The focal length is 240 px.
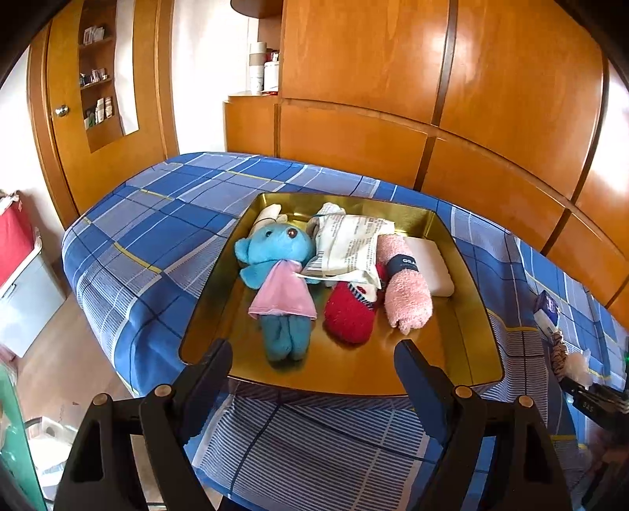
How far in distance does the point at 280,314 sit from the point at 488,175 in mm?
494

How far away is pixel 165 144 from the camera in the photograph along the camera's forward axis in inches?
51.44

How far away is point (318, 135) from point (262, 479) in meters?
0.62

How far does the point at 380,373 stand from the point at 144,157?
1.80 metres

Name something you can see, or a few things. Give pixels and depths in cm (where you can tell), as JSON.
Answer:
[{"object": "white printed packet", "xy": [350, 248], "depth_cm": 22.6}, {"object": "pink rolled towel", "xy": [407, 291], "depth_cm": 22.0}, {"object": "door", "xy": [71, 118]}, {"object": "gold tin box", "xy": [464, 275], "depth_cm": 23.8}, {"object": "red sock", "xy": [350, 315], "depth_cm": 22.3}, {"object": "pink dress", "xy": [281, 275], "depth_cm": 22.4}]

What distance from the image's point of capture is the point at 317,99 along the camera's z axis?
0.45 metres

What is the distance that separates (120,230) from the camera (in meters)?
0.33

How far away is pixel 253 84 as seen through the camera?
734 mm

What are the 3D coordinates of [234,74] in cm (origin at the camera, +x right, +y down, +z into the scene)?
(-41.2, -104.8, 89.5)

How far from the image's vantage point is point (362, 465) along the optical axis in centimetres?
14.1

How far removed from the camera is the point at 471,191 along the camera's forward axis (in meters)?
0.42

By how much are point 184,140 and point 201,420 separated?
186.4cm

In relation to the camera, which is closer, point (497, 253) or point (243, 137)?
point (497, 253)

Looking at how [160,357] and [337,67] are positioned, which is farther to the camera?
[337,67]

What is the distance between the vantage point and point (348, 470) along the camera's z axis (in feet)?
0.46

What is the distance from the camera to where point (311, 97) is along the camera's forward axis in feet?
1.48

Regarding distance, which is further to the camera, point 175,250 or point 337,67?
point 337,67

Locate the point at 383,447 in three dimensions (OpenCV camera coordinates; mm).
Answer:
(57, 140, 152)
